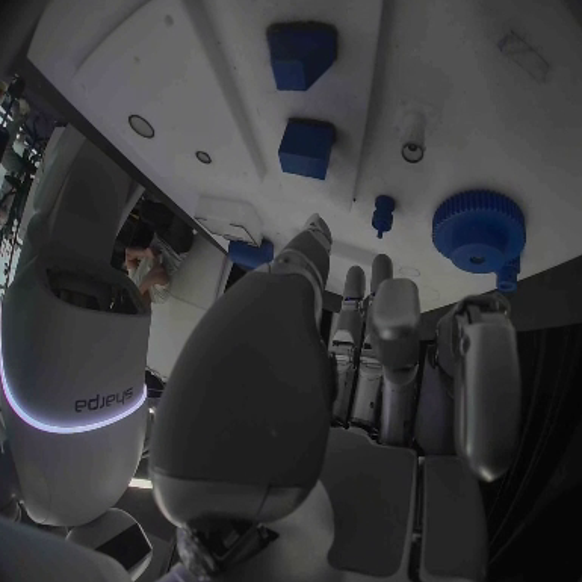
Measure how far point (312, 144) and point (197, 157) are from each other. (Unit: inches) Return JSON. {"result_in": 3.8}
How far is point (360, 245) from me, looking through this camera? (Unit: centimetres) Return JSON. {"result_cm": 18.7}
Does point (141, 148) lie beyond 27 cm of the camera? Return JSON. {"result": false}
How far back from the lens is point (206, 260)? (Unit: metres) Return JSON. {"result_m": 1.998}
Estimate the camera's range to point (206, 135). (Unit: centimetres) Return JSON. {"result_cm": 10.7}
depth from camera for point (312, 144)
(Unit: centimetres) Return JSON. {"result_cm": 8.0}
